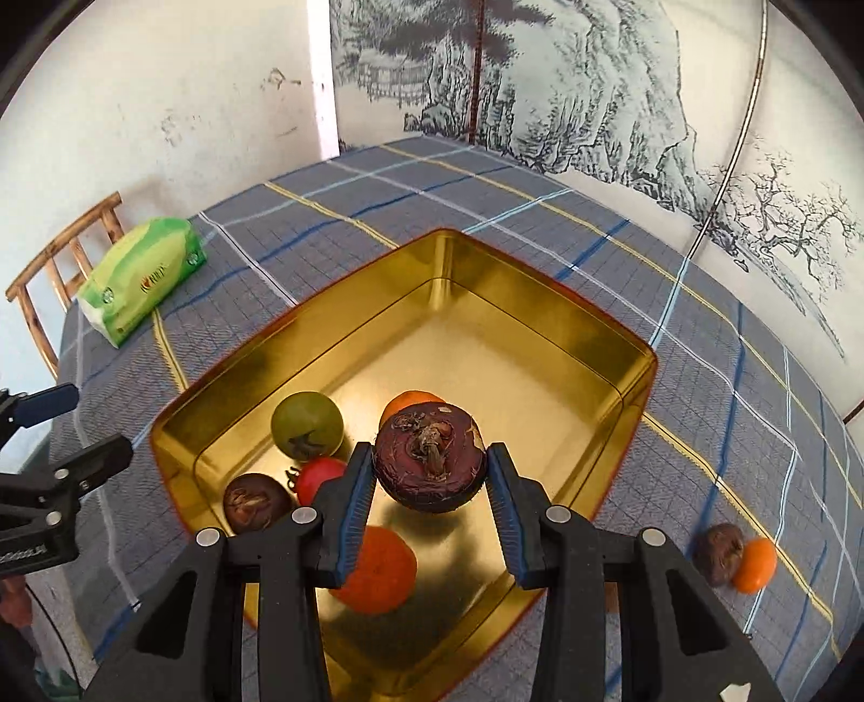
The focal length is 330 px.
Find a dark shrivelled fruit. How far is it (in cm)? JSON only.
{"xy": [430, 454], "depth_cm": 10.0}
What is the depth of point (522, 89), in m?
0.43
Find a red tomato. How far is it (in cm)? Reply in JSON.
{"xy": [322, 468], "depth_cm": 14.0}
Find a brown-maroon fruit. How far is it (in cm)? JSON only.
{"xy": [256, 500], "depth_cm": 13.1}
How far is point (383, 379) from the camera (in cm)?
20.4
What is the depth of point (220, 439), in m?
0.17
